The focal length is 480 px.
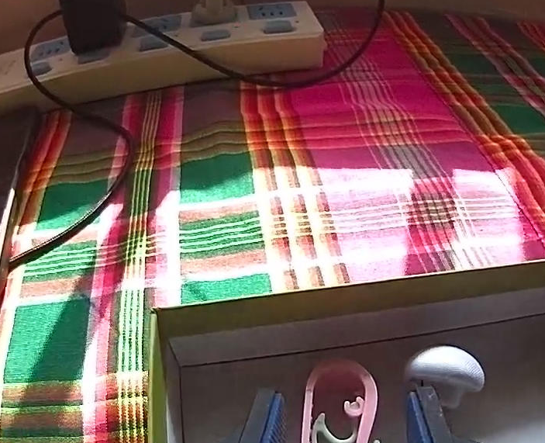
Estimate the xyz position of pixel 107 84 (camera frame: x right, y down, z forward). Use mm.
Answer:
(-110, -91, 295)

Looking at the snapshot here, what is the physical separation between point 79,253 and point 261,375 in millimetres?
104

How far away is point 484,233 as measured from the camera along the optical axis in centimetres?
20.1

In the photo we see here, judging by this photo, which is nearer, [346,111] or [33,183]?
[33,183]

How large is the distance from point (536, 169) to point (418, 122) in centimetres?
7.3

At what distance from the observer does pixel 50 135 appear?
0.280m

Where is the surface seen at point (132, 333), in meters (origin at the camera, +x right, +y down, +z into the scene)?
(-0.054, 0.041, 0.173)

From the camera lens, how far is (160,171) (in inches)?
9.50

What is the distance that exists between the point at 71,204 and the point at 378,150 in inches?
6.32

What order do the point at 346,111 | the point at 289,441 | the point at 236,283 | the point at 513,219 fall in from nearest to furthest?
1. the point at 289,441
2. the point at 236,283
3. the point at 513,219
4. the point at 346,111

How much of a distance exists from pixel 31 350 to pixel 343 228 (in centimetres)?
14.1

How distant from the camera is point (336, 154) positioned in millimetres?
242

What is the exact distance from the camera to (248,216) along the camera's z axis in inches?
8.29

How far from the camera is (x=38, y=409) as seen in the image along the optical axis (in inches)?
5.96

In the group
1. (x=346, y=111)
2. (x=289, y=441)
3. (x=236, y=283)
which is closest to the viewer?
(x=289, y=441)

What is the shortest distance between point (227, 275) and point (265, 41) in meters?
0.174

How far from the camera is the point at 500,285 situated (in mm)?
148

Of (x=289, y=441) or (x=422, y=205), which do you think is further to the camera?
(x=422, y=205)

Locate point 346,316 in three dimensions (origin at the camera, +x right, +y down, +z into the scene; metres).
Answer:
(0.024, 0.030, 0.149)

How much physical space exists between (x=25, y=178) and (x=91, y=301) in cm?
10.8

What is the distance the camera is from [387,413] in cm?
14.4

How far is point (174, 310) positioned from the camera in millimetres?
138

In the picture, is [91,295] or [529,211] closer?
[91,295]
